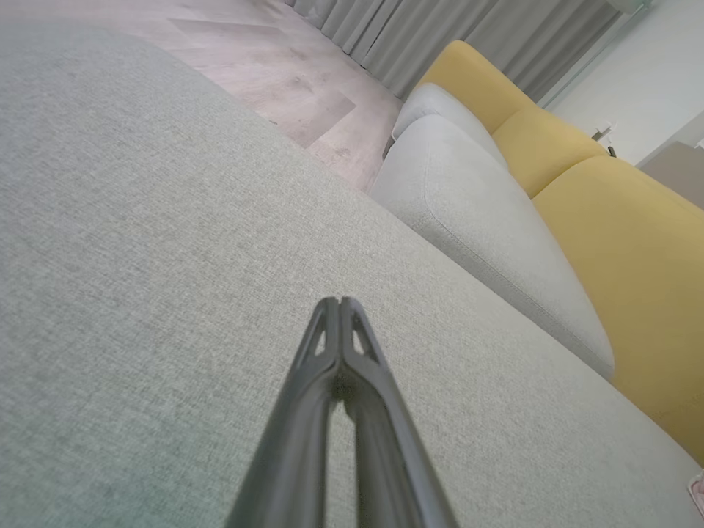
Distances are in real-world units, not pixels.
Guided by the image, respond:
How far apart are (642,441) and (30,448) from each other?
51.9 centimetres

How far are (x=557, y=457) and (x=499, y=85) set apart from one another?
2796mm

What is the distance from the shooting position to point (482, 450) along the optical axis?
0.21m

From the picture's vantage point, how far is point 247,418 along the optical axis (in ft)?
0.46

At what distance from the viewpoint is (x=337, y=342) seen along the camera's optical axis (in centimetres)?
8.4

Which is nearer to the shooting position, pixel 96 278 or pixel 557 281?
pixel 96 278

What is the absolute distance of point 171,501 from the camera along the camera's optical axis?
0.11 meters

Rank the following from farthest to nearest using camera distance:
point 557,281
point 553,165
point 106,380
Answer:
point 553,165
point 557,281
point 106,380

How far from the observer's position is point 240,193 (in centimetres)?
23.7

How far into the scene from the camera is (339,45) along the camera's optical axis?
326.7 centimetres

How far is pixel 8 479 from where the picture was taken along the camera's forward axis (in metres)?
0.09

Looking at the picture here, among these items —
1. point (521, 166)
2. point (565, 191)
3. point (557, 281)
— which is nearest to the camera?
point (557, 281)

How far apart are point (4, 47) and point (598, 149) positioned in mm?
1845

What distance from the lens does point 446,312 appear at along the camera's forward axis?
0.963 ft

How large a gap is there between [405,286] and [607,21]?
384.7 cm

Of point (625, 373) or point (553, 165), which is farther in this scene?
point (553, 165)

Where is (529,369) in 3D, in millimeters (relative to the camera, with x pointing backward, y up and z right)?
(-315, -93, 155)

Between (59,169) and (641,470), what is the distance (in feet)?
1.63

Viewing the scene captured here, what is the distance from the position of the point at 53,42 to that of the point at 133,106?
3.32 inches

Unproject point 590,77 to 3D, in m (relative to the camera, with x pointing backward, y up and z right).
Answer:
(-2.663, 1.354, 1.729)

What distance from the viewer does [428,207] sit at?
64.5 centimetres

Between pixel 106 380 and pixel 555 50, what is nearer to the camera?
pixel 106 380

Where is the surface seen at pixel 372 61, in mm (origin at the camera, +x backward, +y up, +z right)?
(-3306, 1830, 180)
